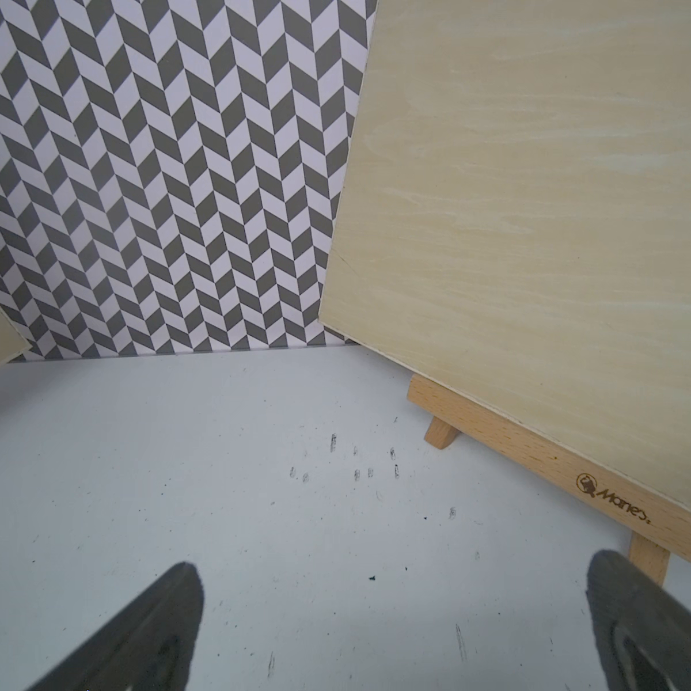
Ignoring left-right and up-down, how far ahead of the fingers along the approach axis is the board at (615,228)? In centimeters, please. 15.6
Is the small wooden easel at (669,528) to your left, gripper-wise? No.
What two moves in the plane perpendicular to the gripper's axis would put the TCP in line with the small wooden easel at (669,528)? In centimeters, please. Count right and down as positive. [15.8, 7.8]
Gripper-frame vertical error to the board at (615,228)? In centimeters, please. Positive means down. -5.2
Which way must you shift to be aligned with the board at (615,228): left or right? right
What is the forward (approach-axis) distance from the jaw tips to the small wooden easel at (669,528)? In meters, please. 0.083
